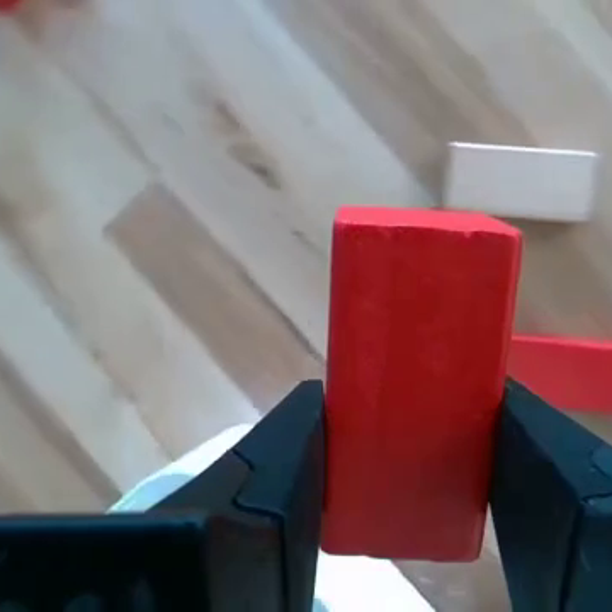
(1) Asked which side of the tan block at (x=522, y=177) the red block at (x=419, y=383) is on, which answer would be a lie, left or right?
Solution: Right.
(2) For an arm entering from the right edge of the camera's view, which of the tan block at (x=522, y=177) or the red block at (x=419, y=383) is first in line?
Solution: The tan block.
(3) If both were identical tools, which would look smaller to this wrist camera, the tan block at (x=522, y=177) or the red block at (x=419, y=383)?
Solution: The tan block.
(4) After rotating the image 180 degrees, would the red block at (x=419, y=383) be shown higher than the tan block at (x=522, y=177)?
Solution: Yes.
